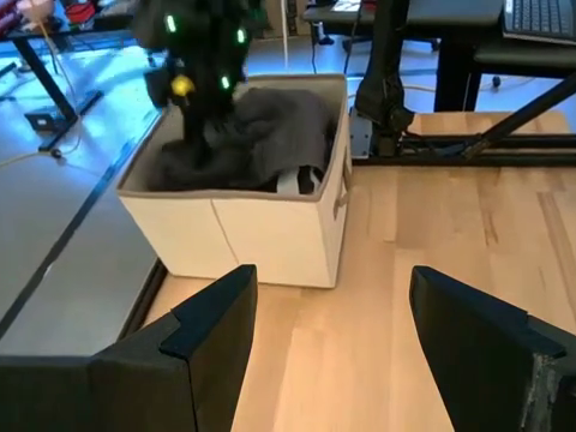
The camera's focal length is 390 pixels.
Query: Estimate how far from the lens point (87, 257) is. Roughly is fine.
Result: about 204 centimeters
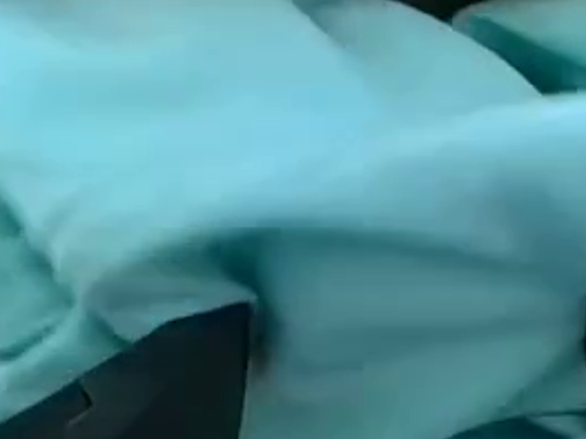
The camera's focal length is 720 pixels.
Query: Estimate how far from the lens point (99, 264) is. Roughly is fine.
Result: about 9 centimeters
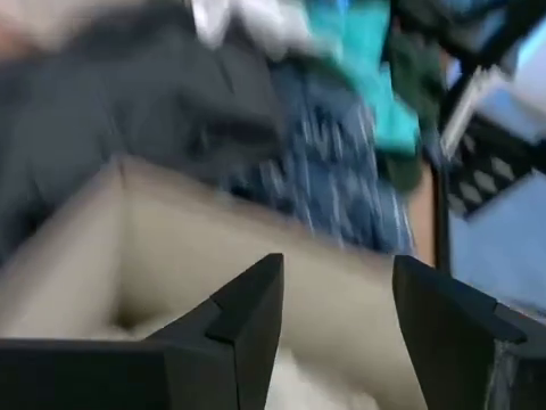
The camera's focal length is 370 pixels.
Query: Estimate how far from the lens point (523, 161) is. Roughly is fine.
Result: about 69 centimeters
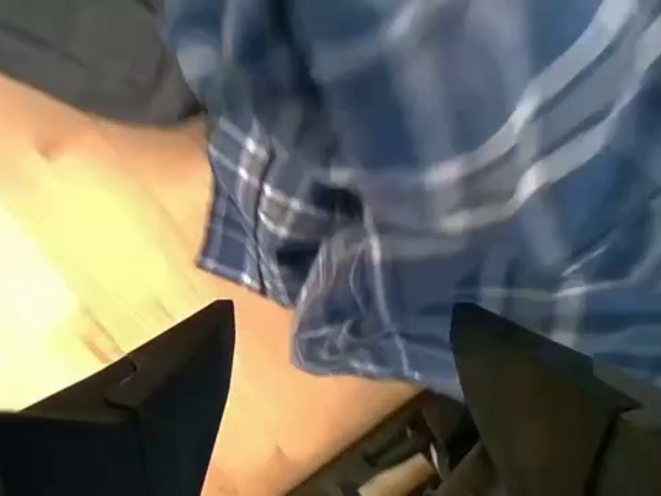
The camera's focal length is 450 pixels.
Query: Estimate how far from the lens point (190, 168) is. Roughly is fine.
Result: about 33 centimeters
